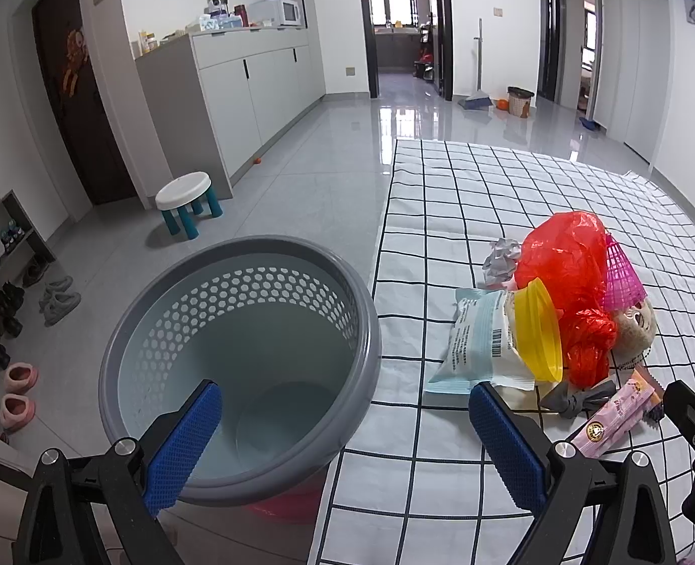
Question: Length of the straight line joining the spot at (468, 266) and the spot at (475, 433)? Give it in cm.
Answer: 17.1 cm.

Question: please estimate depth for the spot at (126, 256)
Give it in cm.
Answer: 119.8 cm.

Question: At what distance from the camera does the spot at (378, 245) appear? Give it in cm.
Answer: 32.2 cm.

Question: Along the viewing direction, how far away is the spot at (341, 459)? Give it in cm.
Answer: 17.8 cm.

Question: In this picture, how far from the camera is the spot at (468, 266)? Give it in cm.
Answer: 29.7 cm.

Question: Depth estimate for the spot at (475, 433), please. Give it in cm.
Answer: 18.1 cm.

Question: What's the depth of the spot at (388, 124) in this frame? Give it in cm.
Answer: 208.0 cm.

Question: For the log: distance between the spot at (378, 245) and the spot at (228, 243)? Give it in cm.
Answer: 16.6 cm.

